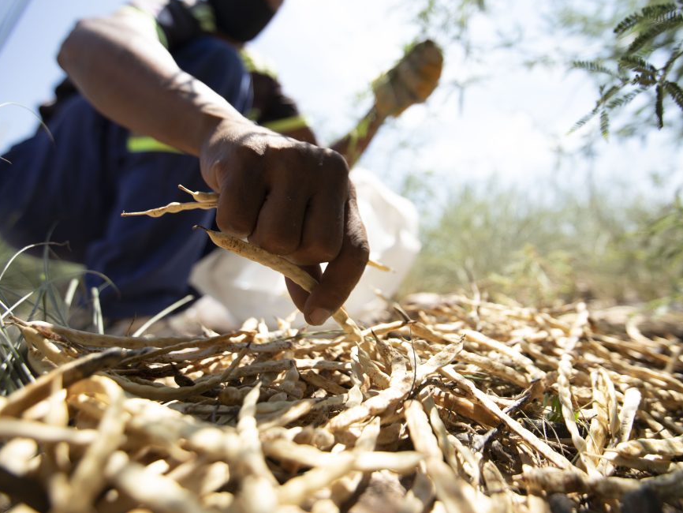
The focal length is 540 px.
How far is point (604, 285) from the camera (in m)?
1.662
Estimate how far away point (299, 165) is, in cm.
56.7
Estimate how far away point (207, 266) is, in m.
1.370
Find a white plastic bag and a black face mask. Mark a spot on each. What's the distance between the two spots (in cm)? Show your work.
White plastic bag: pixel (270, 286), depth ≈ 122.8 cm
Black face mask: pixel (239, 12), depth ≈ 134.2 cm
Gap in the image plane ≈ 67.5 cm
Depth gap = 134.2 - 122.8 = 11.4 cm
Distance = √(gap in the image plane² + depth gap²) = √(67.5² + 11.4²) = 68.5 cm
